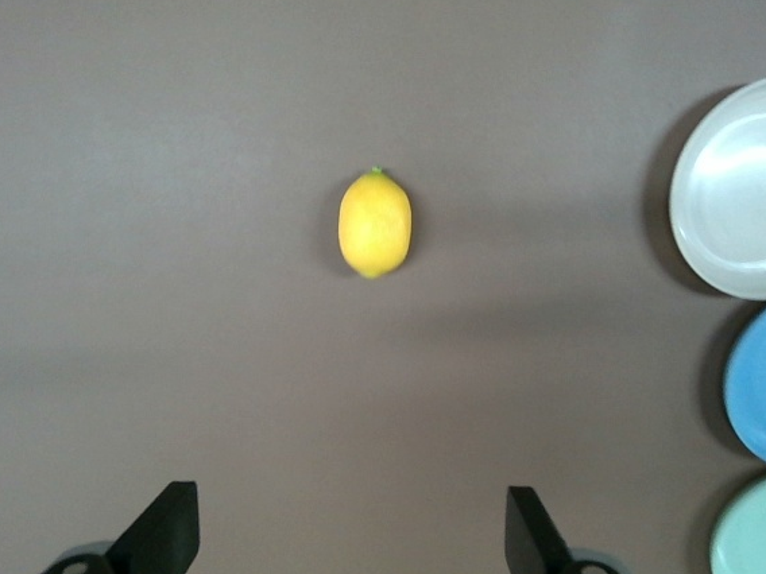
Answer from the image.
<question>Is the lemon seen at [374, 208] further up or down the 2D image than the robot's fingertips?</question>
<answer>up</answer>
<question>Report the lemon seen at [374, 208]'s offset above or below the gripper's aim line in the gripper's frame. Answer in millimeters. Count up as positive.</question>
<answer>126</answer>
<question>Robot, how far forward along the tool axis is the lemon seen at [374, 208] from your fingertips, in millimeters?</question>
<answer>276</answer>
